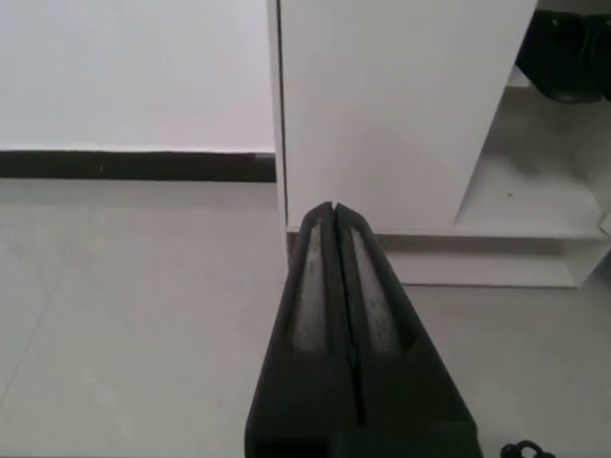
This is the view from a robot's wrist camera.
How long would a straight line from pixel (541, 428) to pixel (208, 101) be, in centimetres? 64.8 cm.
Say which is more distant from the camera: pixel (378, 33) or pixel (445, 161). Pixel (445, 161).
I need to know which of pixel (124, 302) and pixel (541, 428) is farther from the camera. Pixel (124, 302).
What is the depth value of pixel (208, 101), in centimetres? 68.8 cm.
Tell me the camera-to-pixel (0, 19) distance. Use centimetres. 60.0 cm.
